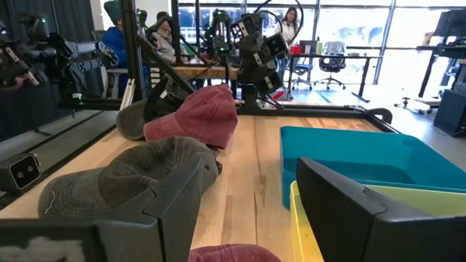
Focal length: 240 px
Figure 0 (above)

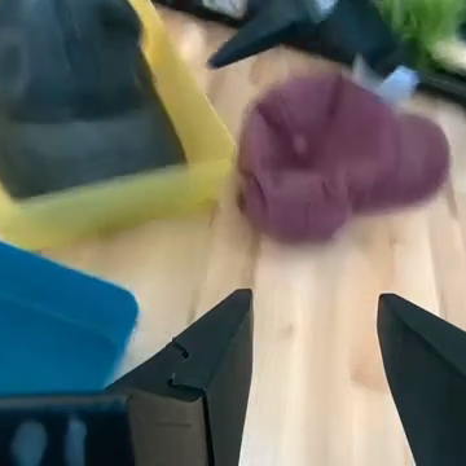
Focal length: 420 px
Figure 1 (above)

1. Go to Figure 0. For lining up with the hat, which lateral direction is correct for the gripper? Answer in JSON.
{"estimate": "left"}
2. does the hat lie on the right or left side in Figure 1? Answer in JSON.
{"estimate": "right"}
